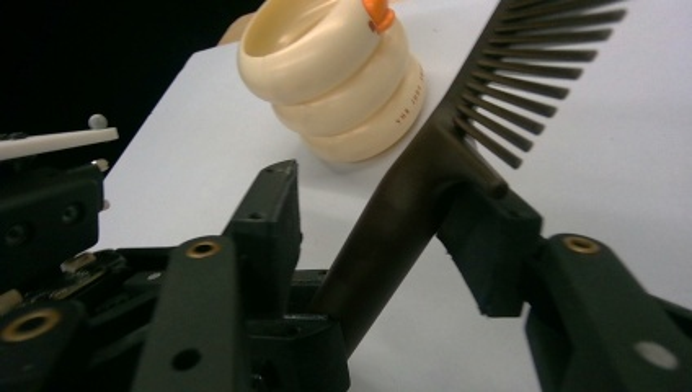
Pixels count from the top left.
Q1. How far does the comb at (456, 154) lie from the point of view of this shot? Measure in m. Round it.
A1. 0.07 metres

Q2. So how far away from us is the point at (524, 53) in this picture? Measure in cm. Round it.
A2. 8 centimetres

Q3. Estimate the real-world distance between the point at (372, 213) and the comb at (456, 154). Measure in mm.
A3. 30 millimetres

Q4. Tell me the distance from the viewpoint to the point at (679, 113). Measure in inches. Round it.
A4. 7 inches

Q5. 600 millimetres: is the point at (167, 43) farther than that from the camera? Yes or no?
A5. Yes

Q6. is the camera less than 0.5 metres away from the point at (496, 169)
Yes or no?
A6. Yes

